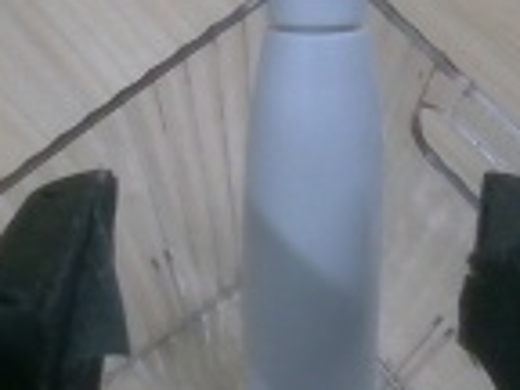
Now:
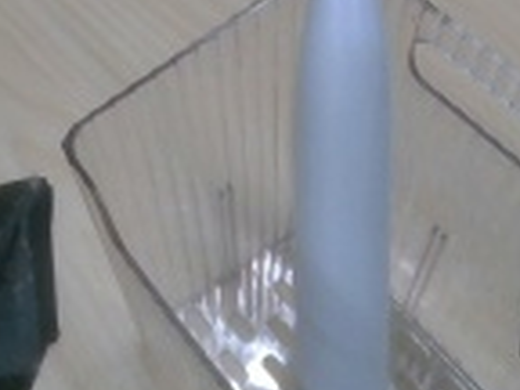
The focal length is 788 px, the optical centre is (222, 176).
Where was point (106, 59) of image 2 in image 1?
[32, 24]
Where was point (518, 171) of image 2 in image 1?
out of view
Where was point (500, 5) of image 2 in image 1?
out of view
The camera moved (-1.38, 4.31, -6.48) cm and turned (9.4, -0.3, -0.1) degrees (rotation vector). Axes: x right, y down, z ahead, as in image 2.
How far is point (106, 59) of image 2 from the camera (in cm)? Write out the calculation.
Same point in image 1: (32, 24)
Lens distortion: small
Corrected for the turn = (32, 24) rotated by (-9.4, 0.3, 0.1) degrees = (40, 155)
Parallax in y = 155 − 59 = 96 px
Pixels from centre = 155 − 176 = -21 px
Depth = (focal length × move down − pixels from centre × move ahead) ÷ parallax = (788 × 4.31 − (-21) × (-6.48)) ÷ 96 = (3396.28 − 136.08) ÷ 96 = 3260.2 ÷ 96 = 34.0 cm
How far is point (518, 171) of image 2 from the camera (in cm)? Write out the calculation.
Same point in image 1: out of view, so can't triangulate
Depth ≈ 18.8 cm
